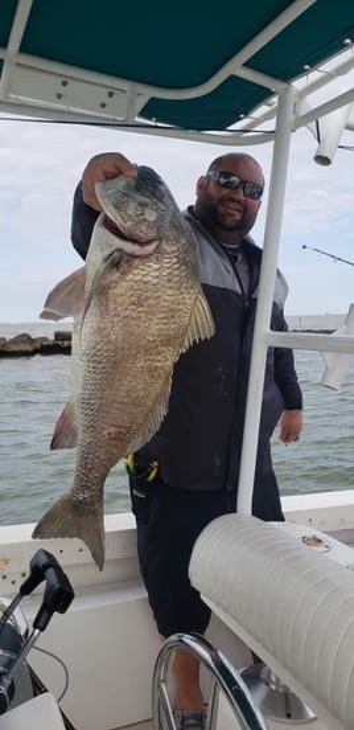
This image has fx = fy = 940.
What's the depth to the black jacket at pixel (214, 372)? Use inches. 102
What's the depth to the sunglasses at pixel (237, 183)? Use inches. 104
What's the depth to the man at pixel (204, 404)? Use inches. 102
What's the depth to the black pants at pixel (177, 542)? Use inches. 103
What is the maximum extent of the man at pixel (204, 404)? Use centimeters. 159
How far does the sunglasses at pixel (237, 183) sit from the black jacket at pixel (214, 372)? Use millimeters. 536
